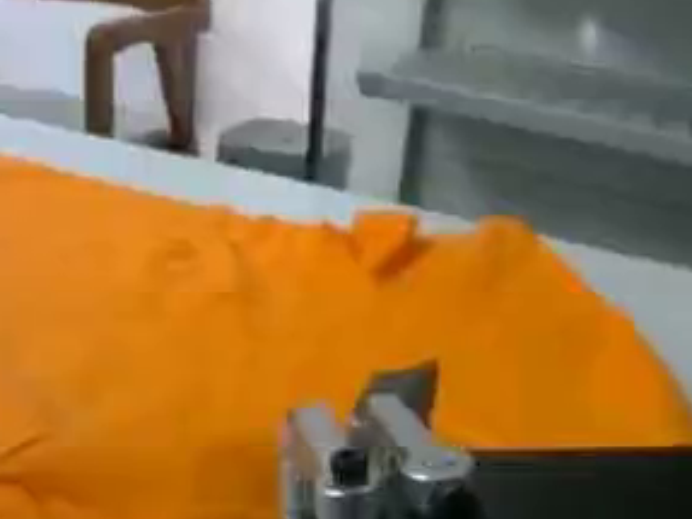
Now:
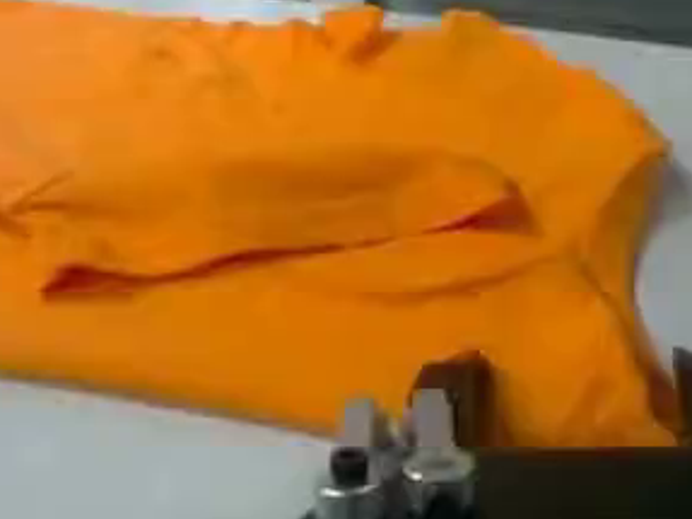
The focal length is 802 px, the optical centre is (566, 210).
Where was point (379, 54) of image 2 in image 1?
[407, 267]
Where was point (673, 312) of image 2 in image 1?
out of view
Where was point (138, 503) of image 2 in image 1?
out of view
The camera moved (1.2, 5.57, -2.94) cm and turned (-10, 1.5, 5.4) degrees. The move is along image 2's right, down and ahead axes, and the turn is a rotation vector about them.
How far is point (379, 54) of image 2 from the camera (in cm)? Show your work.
Same point in image 1: (407, 267)
Lens distortion: small
With the camera's turn undone = (407, 267) rotated by (10, -1.5, -5.4) degrees = (384, 143)
Shift in y = 143 − 54 = 89 px
Pixels from centre = 143 − 210 = -67 px
Depth = (focal length × move down − pixels from centre × move ahead) / shift = (802 × 5.57 − (-67) × (-2.94)) / 89 = (4467.14 − 196.98) / 89 = 4270.16 / 89 = 48.0 cm
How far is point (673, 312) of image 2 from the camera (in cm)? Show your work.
Same point in image 1: out of view, so can't triangulate
Depth by eye ≈ 27.0 cm
